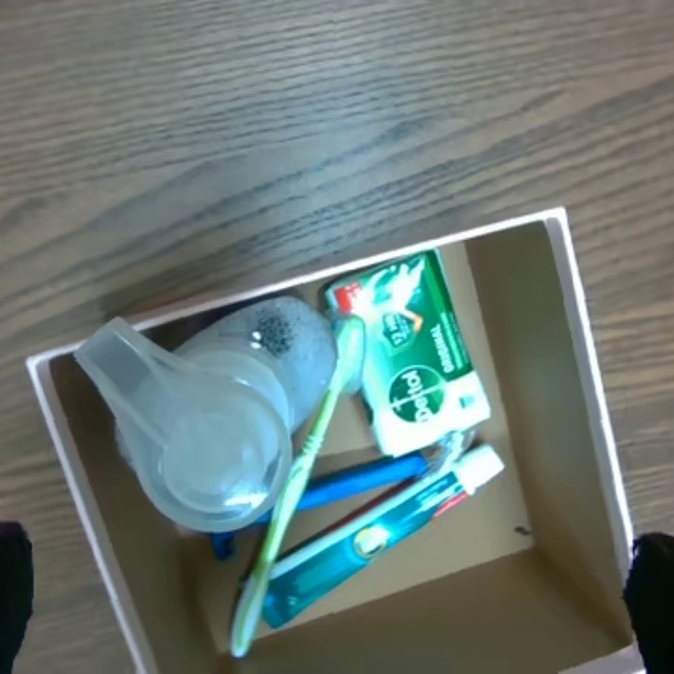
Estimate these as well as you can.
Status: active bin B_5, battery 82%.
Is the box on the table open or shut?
Open

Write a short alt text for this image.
A box of toiletries on a wood-grain surface, viewed from above.

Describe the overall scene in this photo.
An open box with pale edges sits on a wood-grain surface, seen from above. Inside are a translucent plastic container, a green toothbrush, a tube with a white cap, a blue-handled item and a green and white Dettol pack. Dark gripper tips show at the left and right edges of the view.

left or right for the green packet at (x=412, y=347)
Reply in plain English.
To grasp the green packet at (x=412, y=347), the jaws have to slide right.

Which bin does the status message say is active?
The active bin is B_5.

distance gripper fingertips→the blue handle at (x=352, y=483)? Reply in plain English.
Distance from the claw tips to the blue handle at (x=352, y=483) is estimated at 21 cm.

